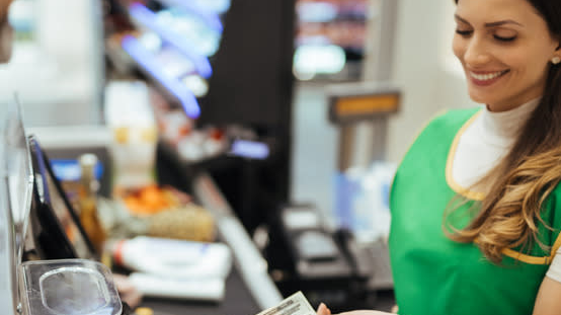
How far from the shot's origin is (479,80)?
1437mm

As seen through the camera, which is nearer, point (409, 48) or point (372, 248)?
point (372, 248)

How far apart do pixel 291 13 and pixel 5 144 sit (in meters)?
2.39

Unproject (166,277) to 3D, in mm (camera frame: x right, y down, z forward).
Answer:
(-406, 426, 2528)

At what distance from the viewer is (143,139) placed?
3.22 m

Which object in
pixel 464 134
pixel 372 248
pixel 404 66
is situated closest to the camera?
pixel 464 134

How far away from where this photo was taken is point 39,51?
4934 mm

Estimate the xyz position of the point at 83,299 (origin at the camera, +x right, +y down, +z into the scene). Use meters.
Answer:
(-0.39, 0.28, 1.40)

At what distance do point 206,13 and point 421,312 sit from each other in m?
3.30

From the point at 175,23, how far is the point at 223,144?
3.66 feet

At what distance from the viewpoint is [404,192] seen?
1.66 m

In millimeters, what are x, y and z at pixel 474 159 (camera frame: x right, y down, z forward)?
(411, 5, 1547)

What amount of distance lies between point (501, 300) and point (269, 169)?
3156 mm

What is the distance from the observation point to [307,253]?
267 centimetres

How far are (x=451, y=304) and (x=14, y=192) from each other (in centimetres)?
112

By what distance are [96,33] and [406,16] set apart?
1.74 meters

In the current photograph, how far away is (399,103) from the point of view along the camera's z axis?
10.5ft

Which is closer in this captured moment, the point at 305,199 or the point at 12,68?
the point at 12,68

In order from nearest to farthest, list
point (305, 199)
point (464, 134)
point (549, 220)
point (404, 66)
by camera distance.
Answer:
point (549, 220) → point (464, 134) → point (404, 66) → point (305, 199)

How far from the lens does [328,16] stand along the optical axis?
942 cm

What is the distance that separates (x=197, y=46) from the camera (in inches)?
181

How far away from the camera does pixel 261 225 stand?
4587mm

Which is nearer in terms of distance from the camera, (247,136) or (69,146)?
(69,146)
